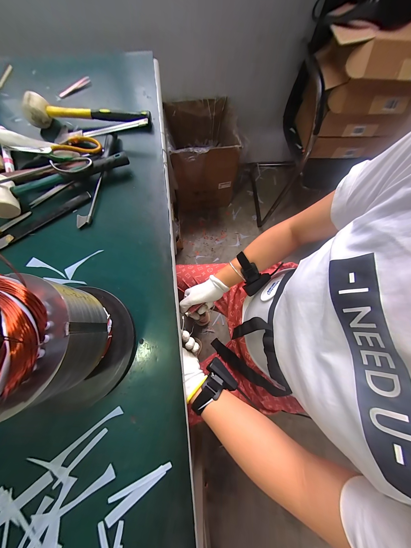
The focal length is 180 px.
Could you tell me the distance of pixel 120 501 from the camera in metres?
0.259

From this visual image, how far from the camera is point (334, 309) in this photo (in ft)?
0.635

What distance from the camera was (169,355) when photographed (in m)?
0.315

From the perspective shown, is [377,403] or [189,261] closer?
[377,403]

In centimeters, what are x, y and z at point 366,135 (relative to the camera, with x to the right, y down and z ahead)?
(72.7, -62.6, 79.4)

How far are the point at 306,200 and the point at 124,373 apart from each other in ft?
4.664

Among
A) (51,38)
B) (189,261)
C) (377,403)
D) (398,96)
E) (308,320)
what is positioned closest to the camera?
(377,403)

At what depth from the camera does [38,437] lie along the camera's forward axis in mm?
274

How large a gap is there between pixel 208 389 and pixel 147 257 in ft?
0.916

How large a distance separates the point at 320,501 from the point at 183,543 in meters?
0.200

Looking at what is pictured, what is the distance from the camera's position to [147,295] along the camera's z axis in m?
0.340

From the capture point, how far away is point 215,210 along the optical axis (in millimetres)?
1266

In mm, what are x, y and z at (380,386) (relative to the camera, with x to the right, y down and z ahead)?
(157, 101, 157)

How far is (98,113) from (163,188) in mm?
255

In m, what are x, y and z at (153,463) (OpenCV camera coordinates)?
(-0.082, 0.296, 0.275)

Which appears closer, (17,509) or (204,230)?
(17,509)

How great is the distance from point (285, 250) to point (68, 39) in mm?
979

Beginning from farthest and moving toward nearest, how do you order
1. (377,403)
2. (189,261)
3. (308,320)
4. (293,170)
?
(293,170), (189,261), (308,320), (377,403)

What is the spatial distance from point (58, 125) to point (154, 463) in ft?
2.492

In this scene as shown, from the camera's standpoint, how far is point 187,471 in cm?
27.1

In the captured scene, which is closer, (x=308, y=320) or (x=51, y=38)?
(x=308, y=320)

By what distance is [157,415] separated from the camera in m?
0.296

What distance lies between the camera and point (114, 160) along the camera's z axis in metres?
0.383
